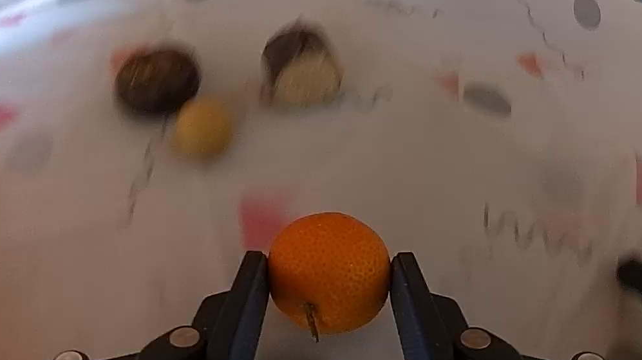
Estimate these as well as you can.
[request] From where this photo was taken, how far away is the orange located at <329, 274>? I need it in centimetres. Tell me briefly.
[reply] About 10.1 cm.
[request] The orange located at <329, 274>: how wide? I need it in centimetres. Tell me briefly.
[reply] Something like 3.5 cm.
